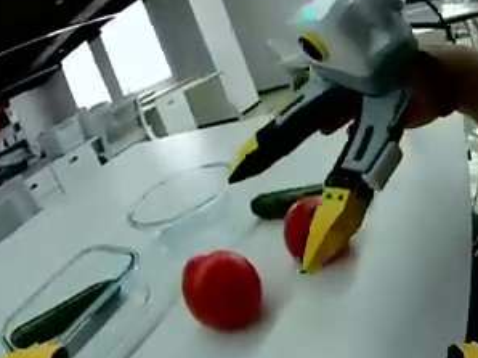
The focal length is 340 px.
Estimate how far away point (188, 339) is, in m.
0.30
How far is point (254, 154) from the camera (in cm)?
29.8
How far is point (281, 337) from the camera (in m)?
0.26
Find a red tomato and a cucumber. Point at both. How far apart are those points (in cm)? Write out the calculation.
Red tomato: pixel (222, 288), depth ≈ 27.3 cm
Cucumber: pixel (271, 204), depth ≈ 42.9 cm
Offset across the image ≈ 7.8 cm
Depth offset = 42.9 - 27.3 = 15.6 cm
Distance = √(offset across the image² + depth offset²) = √(7.8² + 15.6²) = 17.4 cm
